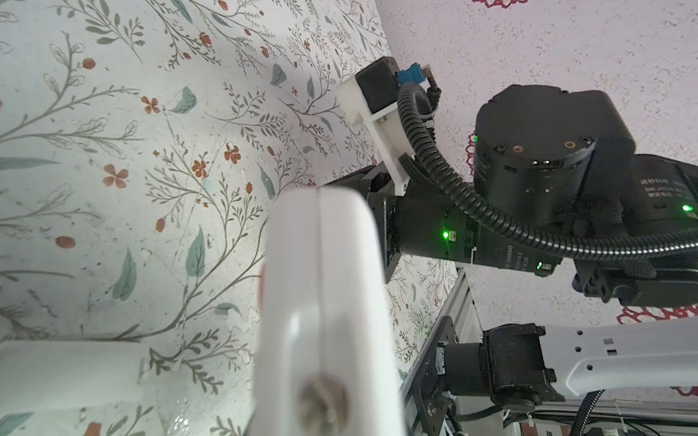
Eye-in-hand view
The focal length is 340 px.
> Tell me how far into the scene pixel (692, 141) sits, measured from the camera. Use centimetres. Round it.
59 centimetres
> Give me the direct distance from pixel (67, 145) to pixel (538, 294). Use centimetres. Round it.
81 centimetres
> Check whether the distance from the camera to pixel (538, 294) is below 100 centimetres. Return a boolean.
True
